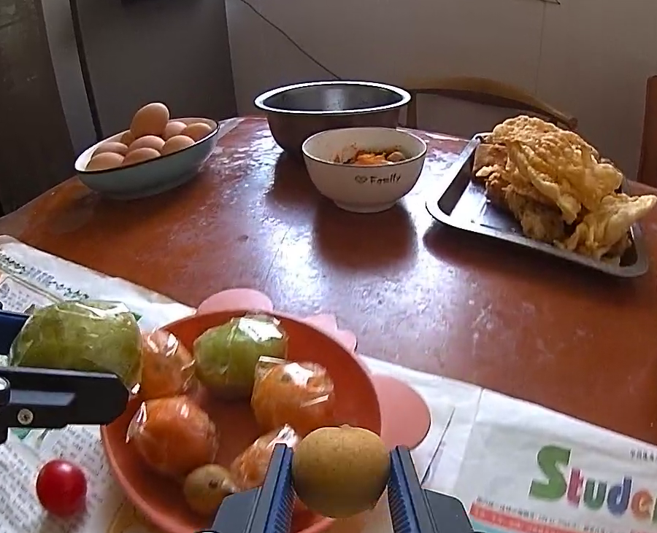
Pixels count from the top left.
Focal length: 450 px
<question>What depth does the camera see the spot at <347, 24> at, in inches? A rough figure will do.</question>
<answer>44 in</answer>
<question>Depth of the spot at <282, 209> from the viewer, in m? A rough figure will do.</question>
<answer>0.43 m</answer>
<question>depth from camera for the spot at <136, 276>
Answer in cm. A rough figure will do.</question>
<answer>35 cm</answer>
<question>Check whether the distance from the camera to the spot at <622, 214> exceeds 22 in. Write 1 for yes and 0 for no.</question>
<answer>0</answer>
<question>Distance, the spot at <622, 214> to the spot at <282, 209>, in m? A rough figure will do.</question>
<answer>0.31 m</answer>
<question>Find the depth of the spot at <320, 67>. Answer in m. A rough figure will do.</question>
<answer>1.21 m</answer>
